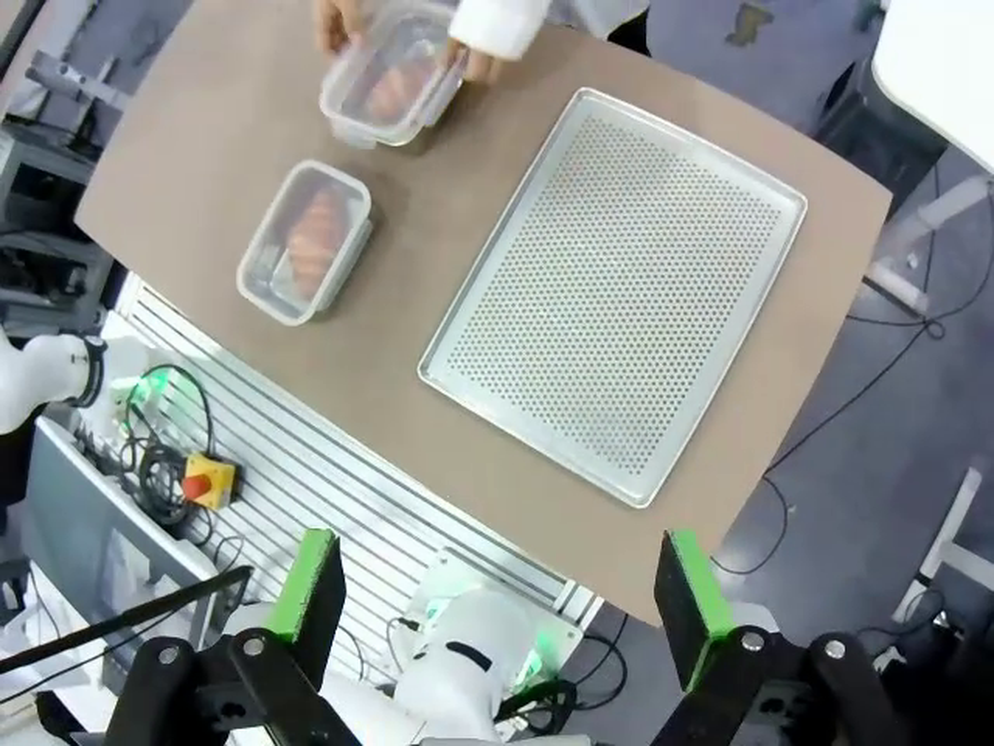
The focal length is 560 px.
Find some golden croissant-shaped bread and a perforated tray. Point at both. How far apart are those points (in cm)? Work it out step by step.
Golden croissant-shaped bread: pixel (316, 240), depth ≈ 67.9 cm
Perforated tray: pixel (598, 319), depth ≈ 62.0 cm
Offset in the image plane ≈ 36.3 cm
Depth offset = 67.9 − 62.0 = 5.9 cm
Total distance = √(offset in the image plane² + depth offset²) = √(36.3² + 5.9²) = 36.8 cm
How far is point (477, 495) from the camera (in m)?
0.646
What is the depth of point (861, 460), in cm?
135.1
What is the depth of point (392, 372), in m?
0.673
